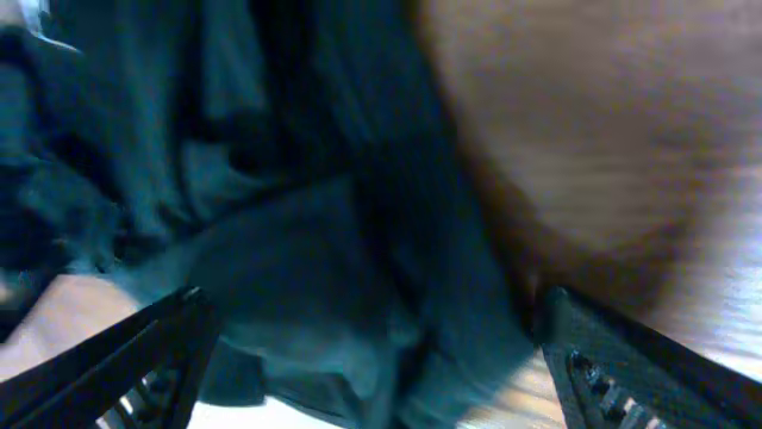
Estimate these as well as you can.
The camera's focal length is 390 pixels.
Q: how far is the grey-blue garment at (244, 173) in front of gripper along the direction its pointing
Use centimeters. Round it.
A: 4 cm
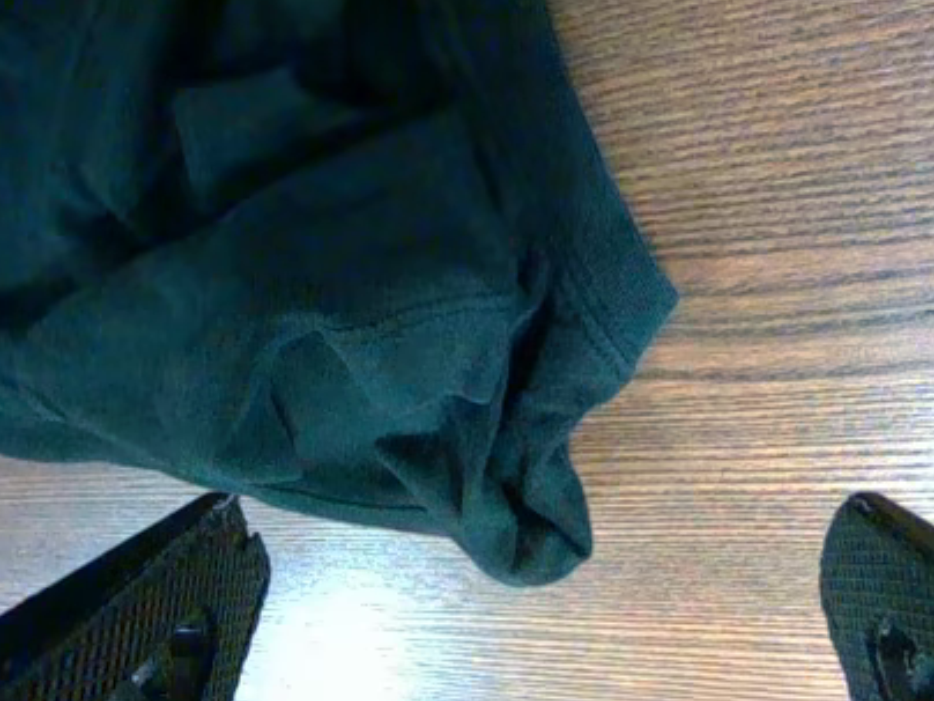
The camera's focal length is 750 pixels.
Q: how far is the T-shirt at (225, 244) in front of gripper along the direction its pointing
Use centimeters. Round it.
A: 11 cm
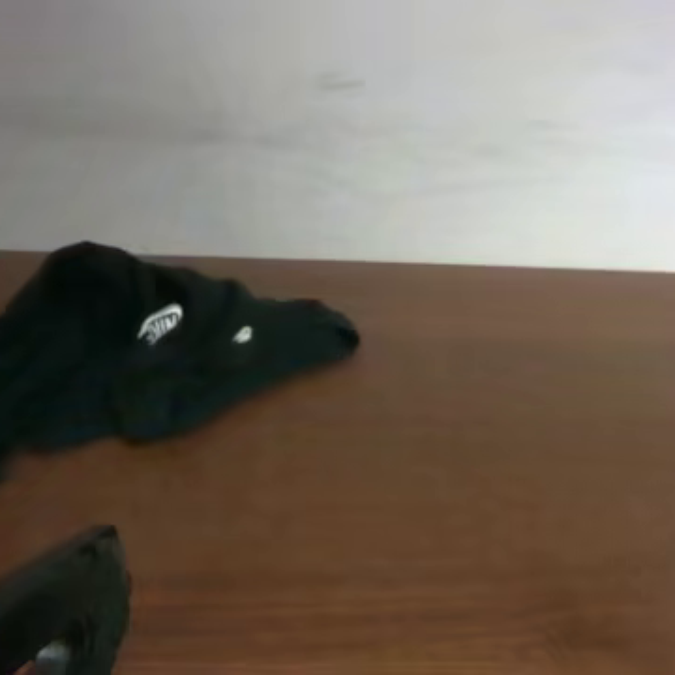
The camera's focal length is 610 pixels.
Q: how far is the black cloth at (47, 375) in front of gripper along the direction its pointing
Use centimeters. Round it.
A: 26 cm
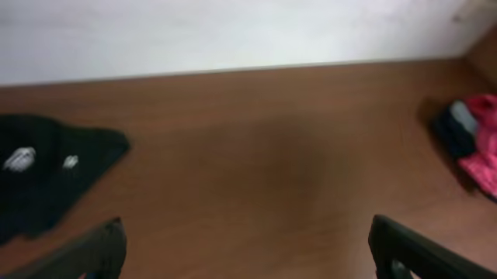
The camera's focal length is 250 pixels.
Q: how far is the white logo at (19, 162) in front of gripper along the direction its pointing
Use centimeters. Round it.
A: 23 cm
